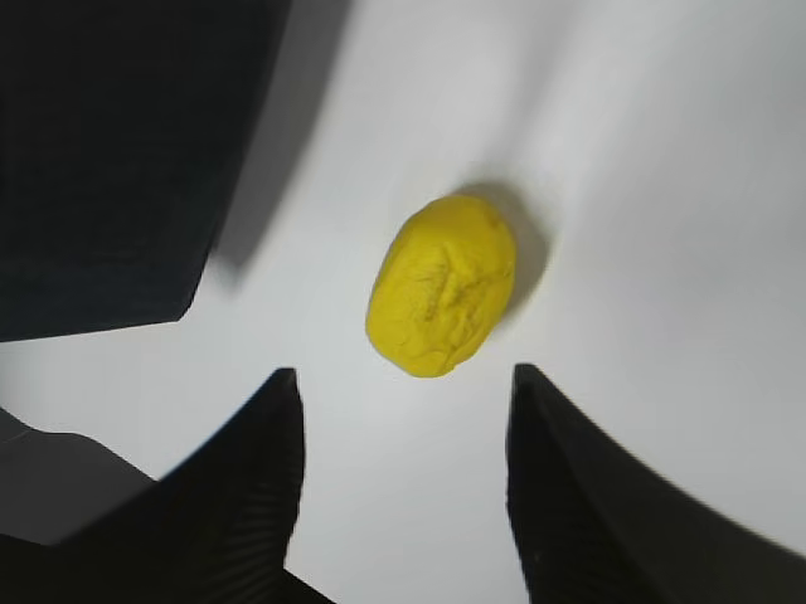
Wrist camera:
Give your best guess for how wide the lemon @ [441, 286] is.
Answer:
4.3 cm
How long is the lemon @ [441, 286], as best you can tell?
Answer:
6.4 cm
